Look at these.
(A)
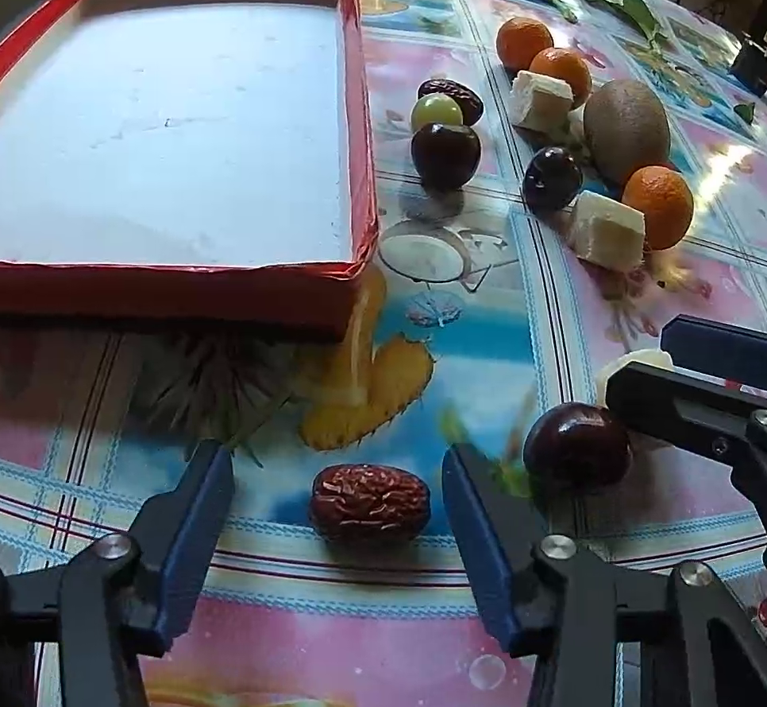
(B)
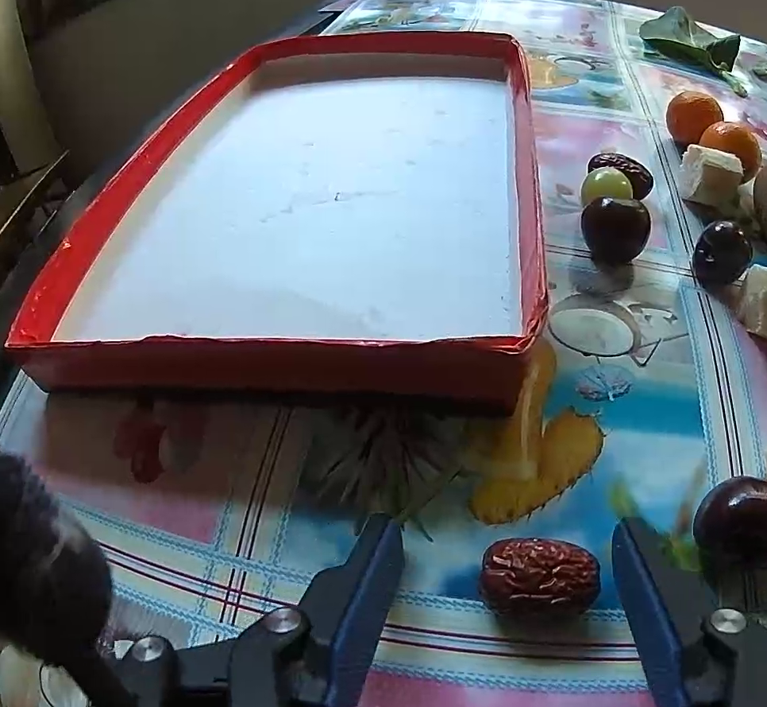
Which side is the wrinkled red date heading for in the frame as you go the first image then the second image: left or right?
right
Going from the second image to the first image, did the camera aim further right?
yes
